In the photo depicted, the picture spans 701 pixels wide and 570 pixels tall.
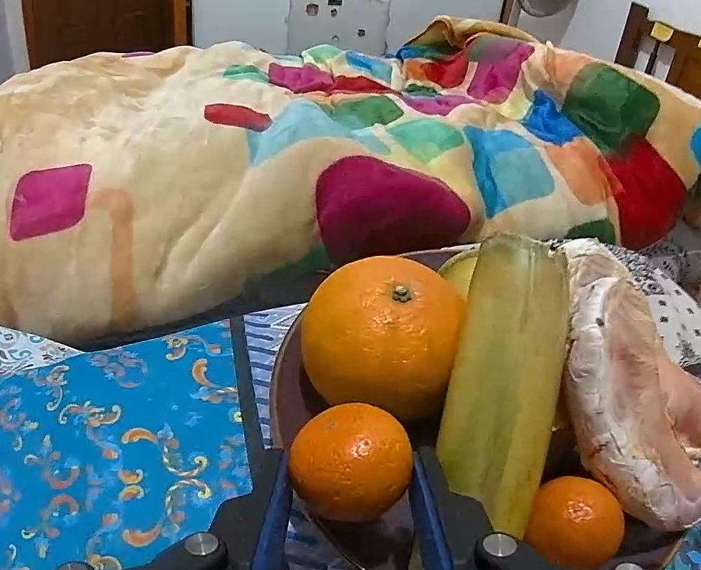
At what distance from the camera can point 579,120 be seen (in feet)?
2.009

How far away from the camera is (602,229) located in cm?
48.4

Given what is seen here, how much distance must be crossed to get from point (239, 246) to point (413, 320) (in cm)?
23.8

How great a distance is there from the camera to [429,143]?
0.484m

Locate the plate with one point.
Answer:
[291,404]

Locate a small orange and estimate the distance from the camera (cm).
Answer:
(349, 461), 9.9 cm

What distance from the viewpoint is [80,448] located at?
151 millimetres

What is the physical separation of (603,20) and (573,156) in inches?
55.40

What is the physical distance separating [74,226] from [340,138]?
25.5 cm

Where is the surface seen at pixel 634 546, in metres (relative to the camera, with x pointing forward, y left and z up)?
(0.116, -0.107, -0.092)

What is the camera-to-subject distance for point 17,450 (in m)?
0.146

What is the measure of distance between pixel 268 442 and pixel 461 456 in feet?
0.280

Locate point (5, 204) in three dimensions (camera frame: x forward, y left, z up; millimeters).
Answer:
(348, 353, 99)

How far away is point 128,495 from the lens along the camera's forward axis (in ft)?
0.460

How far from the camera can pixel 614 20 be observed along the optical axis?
1.261m

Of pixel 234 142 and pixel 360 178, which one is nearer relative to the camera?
pixel 360 178

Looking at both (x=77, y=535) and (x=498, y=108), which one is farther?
(x=498, y=108)

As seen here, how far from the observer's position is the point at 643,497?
0.349 ft

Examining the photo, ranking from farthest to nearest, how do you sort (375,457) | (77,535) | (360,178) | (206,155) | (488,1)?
(488,1)
(206,155)
(360,178)
(77,535)
(375,457)
